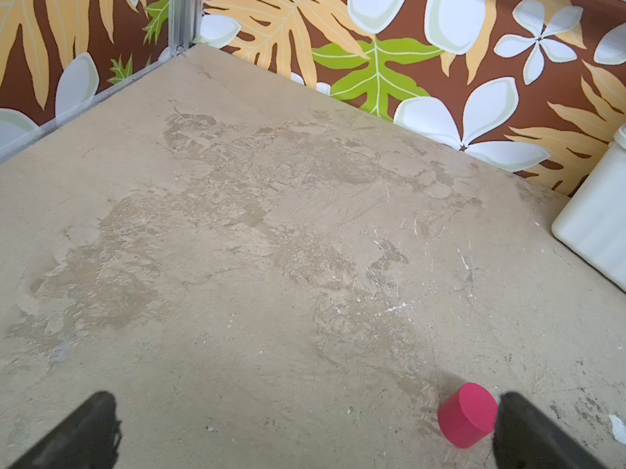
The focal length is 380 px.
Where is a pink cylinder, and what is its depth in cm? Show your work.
Position in the image: (467, 414)
Opposite edges: (445, 436), (492, 396)
Size in the image = sqrt((492 - 445)^2 + (436 - 396)^2) = 62 px
True size ≈ 4.2 cm
Depth = focal length * true size / size in the image = 380 * 4.2 / 62 = 25.7 cm
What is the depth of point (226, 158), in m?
0.417
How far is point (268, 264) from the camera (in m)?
0.334
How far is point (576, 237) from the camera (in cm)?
44.2
